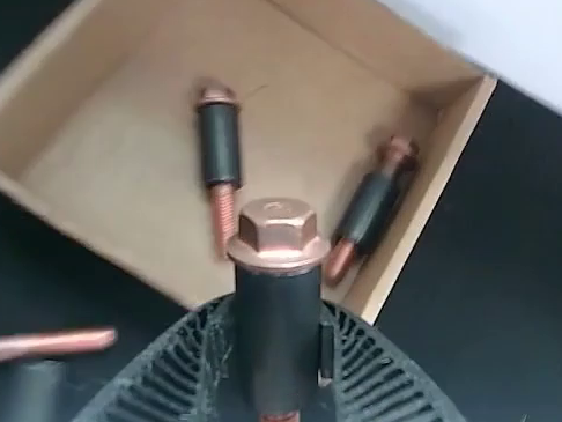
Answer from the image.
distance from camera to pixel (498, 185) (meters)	0.286
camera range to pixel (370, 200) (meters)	0.254
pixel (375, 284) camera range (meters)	0.216
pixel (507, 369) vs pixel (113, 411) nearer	pixel (113, 411)
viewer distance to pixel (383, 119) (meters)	0.284
